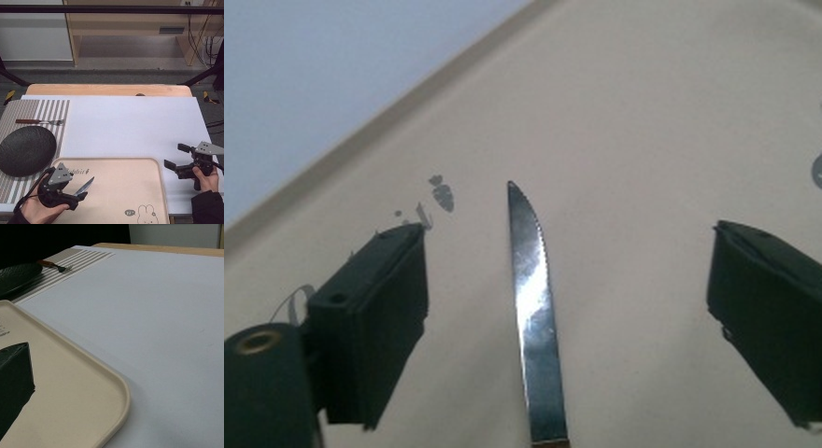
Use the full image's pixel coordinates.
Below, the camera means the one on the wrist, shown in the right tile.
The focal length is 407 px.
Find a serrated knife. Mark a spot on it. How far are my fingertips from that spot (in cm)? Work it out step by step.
Where the fingertips would meet: pixel (562, 250), depth ≈ 11.4 cm
Serrated knife: pixel (532, 308), depth ≈ 16.5 cm
Ahead = object depth - fingertip depth = 16.5 - 11.4 = 5.1 cm
Right of the fingertips ≈ -0.7 cm
Down from the fingertips ≈ 2.7 cm
Straight-line distance = sqrt(ahead^2 + right^2 + down^2) = sqrt(5.1^2 + (-0.7)^2 + 2.7^2) = 5.8 cm
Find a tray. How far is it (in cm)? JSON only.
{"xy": [653, 141], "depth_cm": 20.5}
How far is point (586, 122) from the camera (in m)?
0.21
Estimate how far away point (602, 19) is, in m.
0.24
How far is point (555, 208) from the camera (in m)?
0.19
